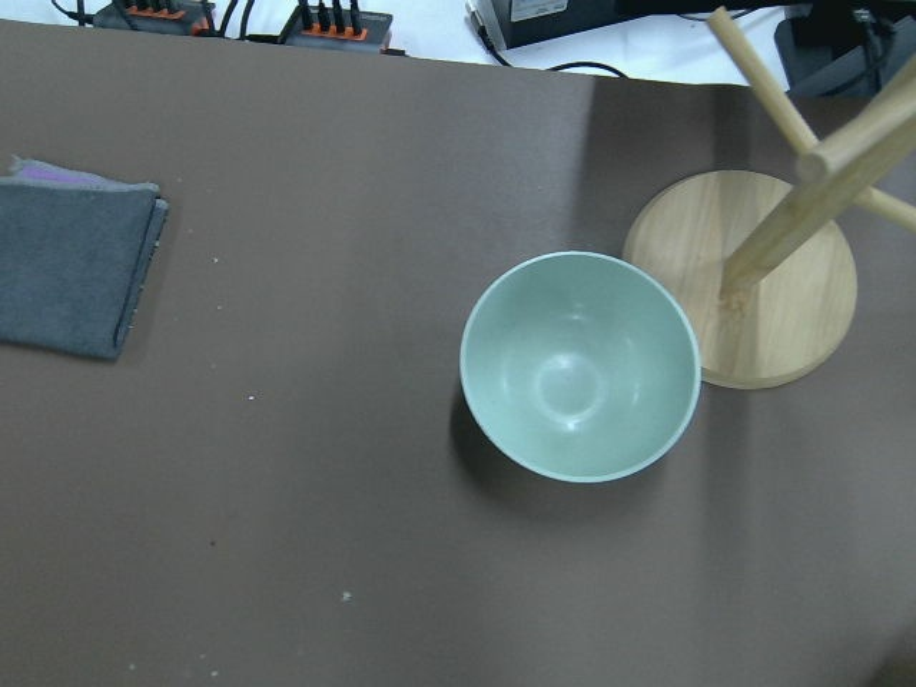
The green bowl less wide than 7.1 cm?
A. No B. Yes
A.
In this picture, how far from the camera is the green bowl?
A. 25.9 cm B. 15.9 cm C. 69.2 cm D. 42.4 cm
D.
